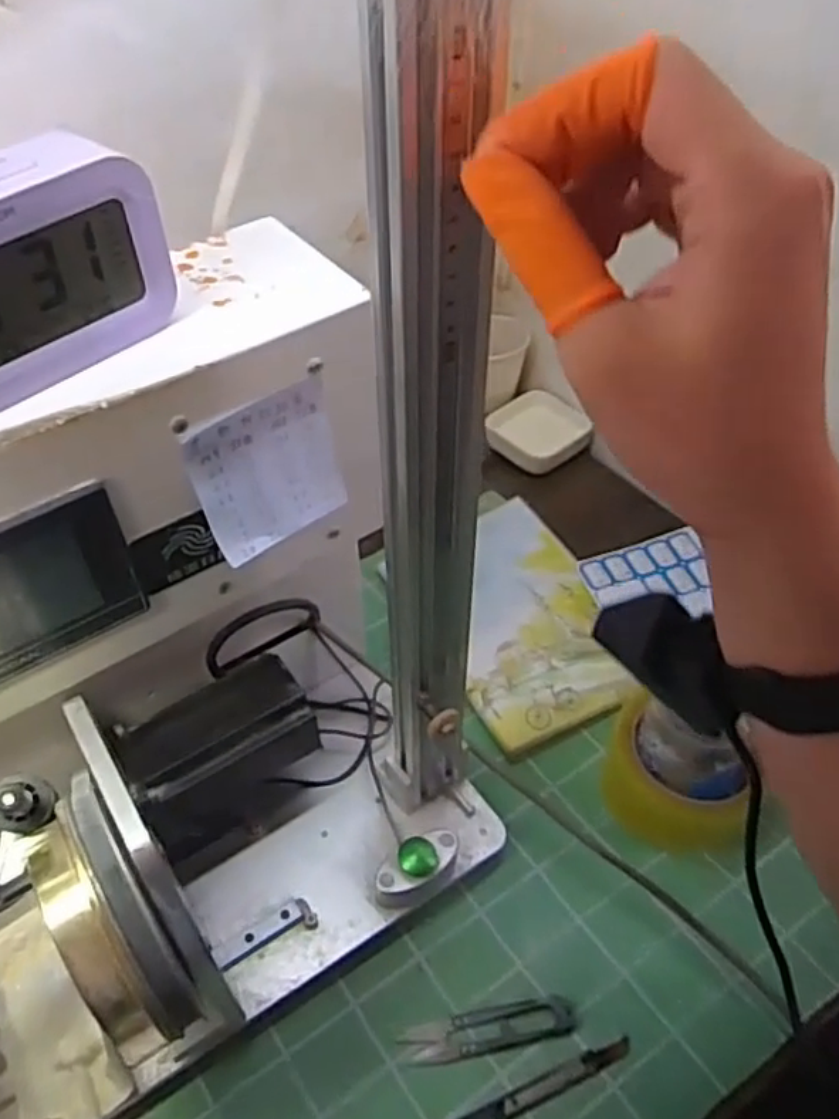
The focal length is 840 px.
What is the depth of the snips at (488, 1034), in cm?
48.7
